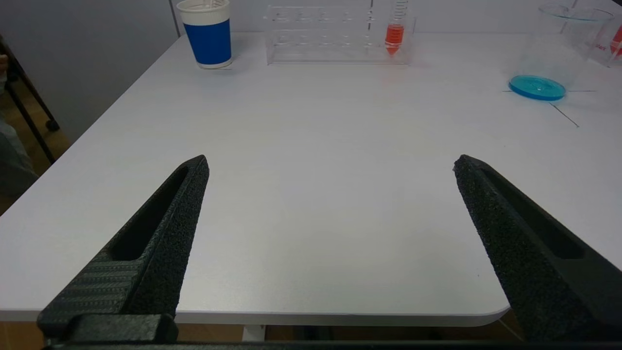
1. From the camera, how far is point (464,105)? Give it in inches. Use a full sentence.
Point (464,105) is at a depth of 16.6 in.
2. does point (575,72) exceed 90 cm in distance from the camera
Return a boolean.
False
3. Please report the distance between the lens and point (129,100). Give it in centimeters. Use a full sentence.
From where the picture was taken, point (129,100) is about 43.7 cm away.
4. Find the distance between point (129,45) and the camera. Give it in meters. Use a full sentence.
Point (129,45) is at a depth of 0.724 m.
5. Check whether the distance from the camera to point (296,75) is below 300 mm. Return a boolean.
False
